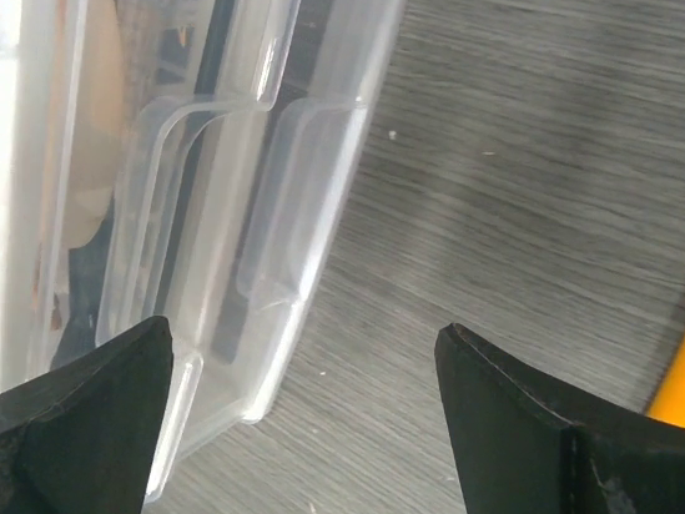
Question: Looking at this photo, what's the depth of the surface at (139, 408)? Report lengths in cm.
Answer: 11.9 centimetres

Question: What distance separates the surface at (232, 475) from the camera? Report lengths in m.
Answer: 0.283 metres

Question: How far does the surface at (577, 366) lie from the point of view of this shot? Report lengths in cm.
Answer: 18.6 centimetres

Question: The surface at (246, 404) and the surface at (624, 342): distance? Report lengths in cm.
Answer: 16.6 centimetres

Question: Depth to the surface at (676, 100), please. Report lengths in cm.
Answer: 16.0 centimetres

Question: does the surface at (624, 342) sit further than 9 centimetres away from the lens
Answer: yes

